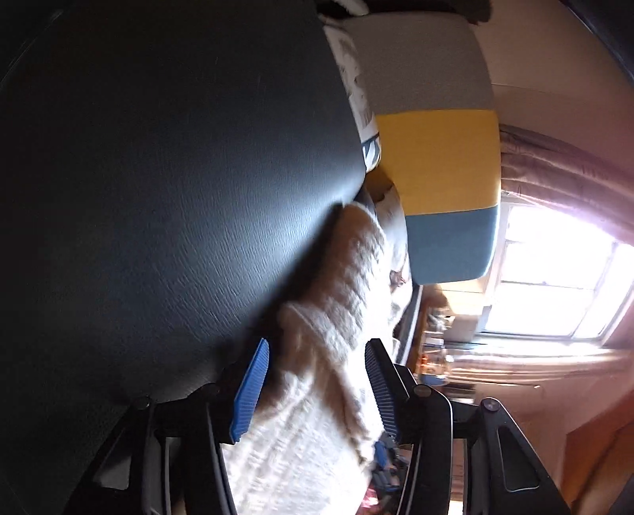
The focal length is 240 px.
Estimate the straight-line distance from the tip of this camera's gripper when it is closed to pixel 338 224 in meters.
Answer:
0.13

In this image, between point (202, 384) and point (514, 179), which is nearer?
point (202, 384)

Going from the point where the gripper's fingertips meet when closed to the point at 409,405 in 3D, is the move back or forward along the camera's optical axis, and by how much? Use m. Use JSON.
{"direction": "back", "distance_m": 0.058}

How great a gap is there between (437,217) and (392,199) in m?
0.21

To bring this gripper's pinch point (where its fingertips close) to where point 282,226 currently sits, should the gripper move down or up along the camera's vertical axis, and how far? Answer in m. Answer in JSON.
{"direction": "up", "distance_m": 0.068}

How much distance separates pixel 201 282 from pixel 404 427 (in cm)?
10.3

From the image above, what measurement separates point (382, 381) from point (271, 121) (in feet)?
0.53

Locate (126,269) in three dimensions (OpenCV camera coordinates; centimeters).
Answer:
(-7.2, -0.3, 7.2)

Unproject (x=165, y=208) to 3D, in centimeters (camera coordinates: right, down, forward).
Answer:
(-6.3, -2.8, 8.4)

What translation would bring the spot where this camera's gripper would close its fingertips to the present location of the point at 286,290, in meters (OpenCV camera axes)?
(-0.020, -0.026, 0.035)

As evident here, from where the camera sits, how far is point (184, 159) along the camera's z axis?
8.8cm

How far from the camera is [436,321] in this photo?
4.420 feet

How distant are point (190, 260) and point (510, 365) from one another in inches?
77.45

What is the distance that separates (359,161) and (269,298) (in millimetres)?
220

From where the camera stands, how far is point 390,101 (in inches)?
23.05

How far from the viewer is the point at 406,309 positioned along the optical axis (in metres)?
1.00

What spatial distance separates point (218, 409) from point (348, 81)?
60.3cm

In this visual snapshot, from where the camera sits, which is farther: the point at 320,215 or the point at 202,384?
the point at 320,215

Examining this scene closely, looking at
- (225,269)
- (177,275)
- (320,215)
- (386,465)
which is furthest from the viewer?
(386,465)

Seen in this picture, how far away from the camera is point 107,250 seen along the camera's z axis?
0.06 metres

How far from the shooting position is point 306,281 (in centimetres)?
18.7

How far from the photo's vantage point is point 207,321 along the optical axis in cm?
10.8

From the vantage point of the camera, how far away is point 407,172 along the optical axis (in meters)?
0.73

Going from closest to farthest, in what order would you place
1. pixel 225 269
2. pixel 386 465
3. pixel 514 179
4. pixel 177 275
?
pixel 177 275 → pixel 225 269 → pixel 386 465 → pixel 514 179

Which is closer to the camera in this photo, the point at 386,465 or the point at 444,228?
the point at 386,465

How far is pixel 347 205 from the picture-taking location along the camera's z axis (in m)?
0.24

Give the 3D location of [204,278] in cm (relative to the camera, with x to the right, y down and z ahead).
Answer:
(-5.3, 0.1, 10.6)
